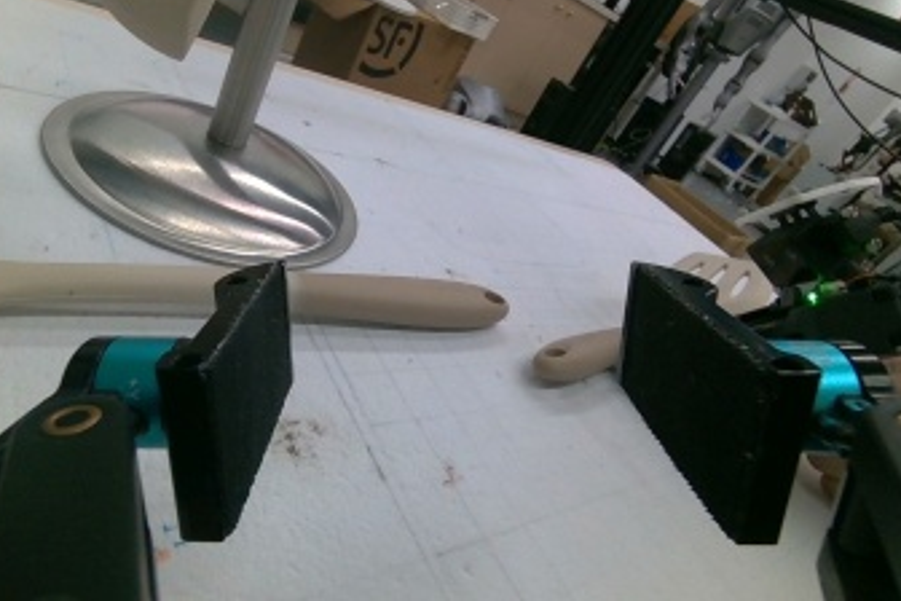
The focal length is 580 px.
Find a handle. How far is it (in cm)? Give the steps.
Location: (577, 355)
Opposite edges: (574, 336), (584, 377)
Size in the image = sqrt((584 - 574)^2 + (377 - 336)^2) = 42 px
Real size: about 2.0 cm
Depth = focal length * real size / size in the image = 580 * 2.0 / 42 = 27.6 cm
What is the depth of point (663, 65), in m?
3.46
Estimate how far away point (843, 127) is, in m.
4.57
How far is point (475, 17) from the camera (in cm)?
194.6
